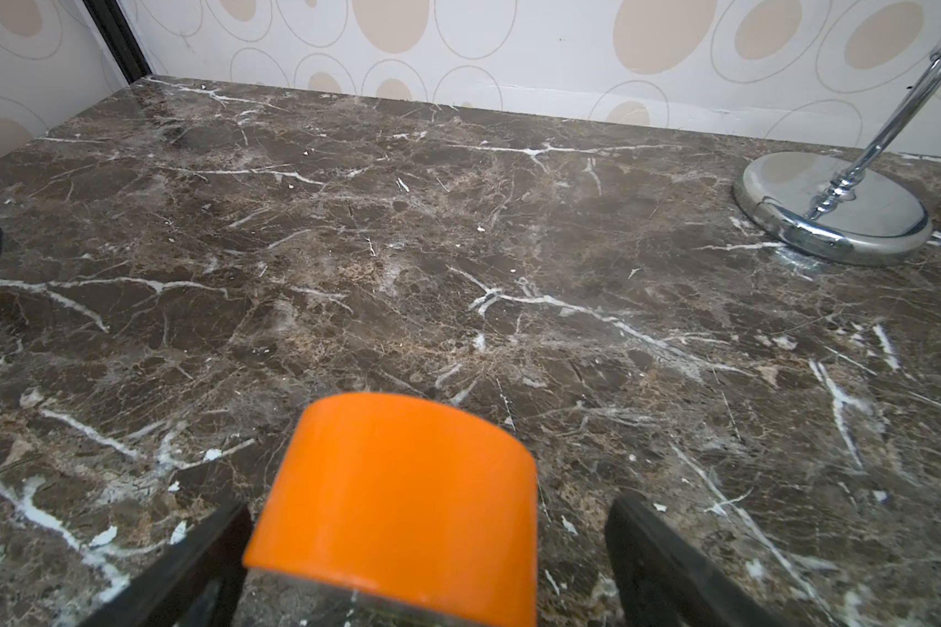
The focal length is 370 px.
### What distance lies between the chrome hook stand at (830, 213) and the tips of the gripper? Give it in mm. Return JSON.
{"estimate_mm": 442}

